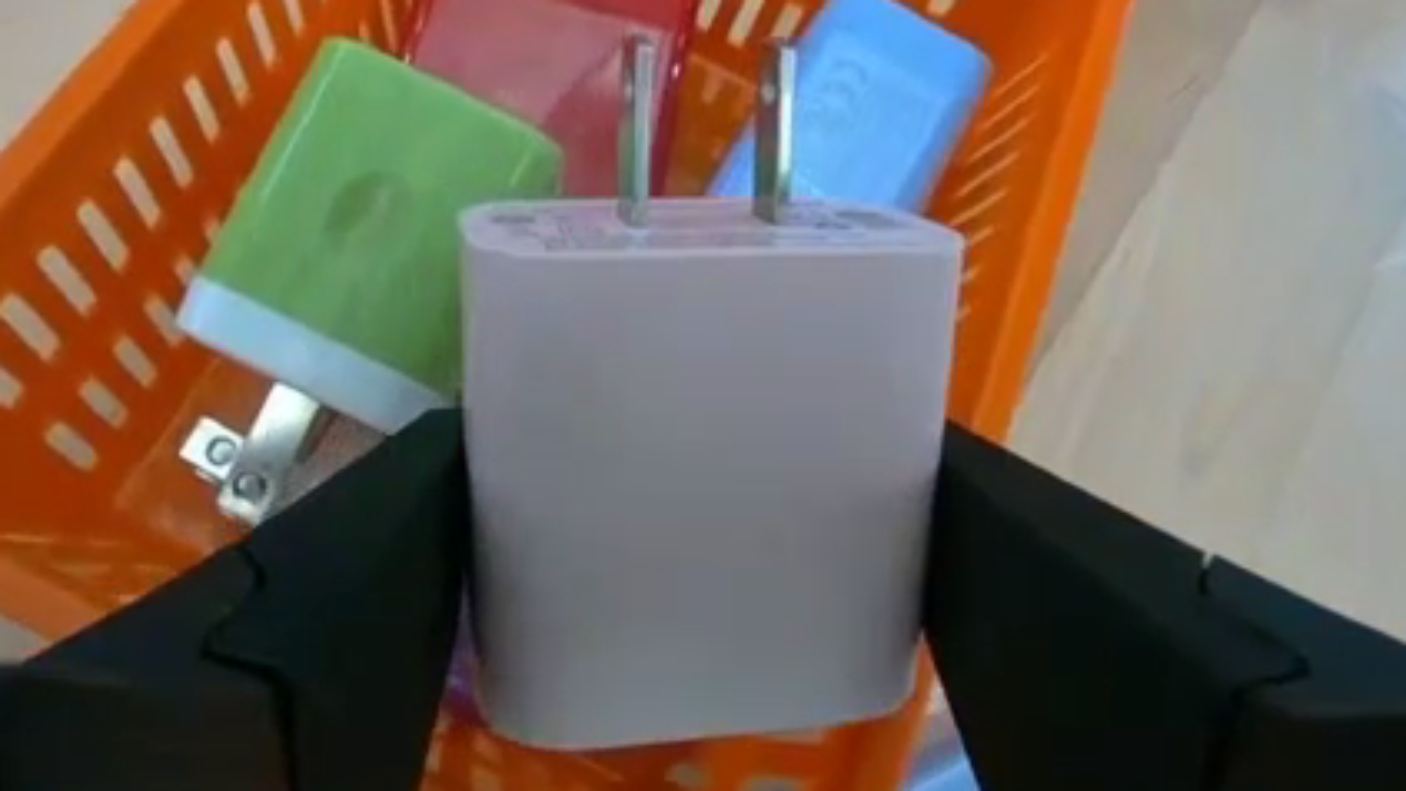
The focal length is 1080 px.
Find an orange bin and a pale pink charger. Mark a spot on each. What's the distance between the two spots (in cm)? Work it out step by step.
Orange bin: at (8, 383), depth ≈ 13.6 cm
Pale pink charger: at (712, 463), depth ≈ 8.2 cm
Difference across the image ≈ 8.3 cm
Depth difference = 13.6 - 8.2 = 5.4 cm
Straight-line distance = √(difference across the image² + depth difference²) = √(8.3² + 5.4²) = 9.9 cm
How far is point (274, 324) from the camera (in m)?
0.116
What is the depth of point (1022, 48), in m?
0.169
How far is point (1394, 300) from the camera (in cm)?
21.4
